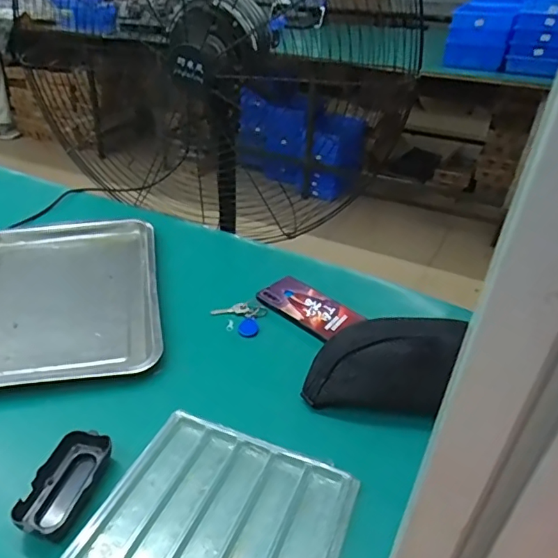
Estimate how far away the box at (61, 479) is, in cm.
48.9
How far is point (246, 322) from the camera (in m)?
0.71
